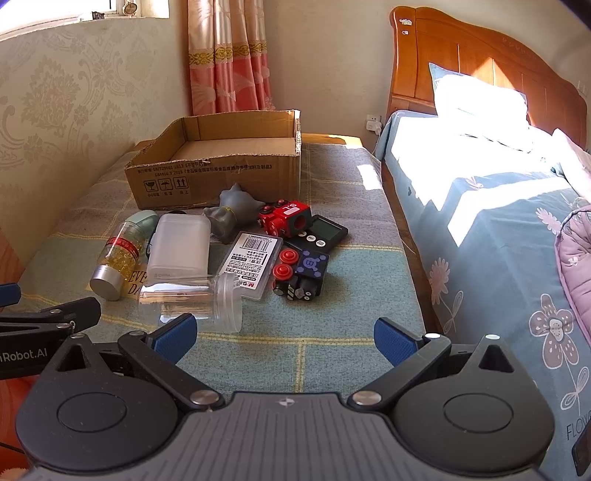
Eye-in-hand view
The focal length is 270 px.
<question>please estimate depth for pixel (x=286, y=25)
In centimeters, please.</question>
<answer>108.7 cm</answer>
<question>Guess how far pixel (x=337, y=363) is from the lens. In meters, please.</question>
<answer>0.225 m</answer>
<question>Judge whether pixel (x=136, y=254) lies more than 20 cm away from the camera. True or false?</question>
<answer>true</answer>
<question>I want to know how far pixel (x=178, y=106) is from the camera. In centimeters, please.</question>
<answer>85.0 cm</answer>
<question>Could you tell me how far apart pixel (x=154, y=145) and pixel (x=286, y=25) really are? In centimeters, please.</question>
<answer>123.9 cm</answer>
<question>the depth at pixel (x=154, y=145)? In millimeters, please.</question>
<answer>418 mm</answer>
